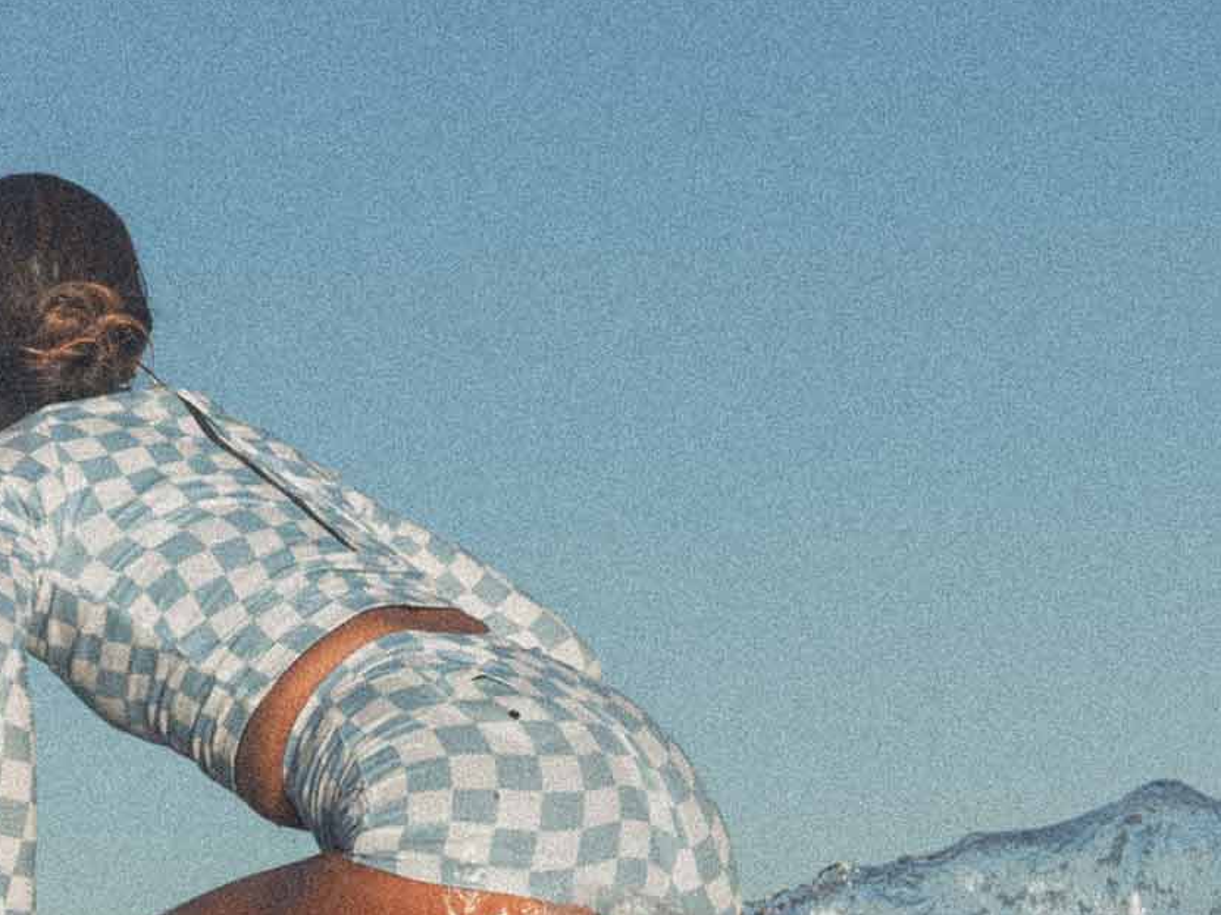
The picture puts the woman at a depth of 3.75 m.
The picture puts the checkered shorts at a depth of 3.59 m.
The span of the checkered shorts along its longest direction is 0.38 m.
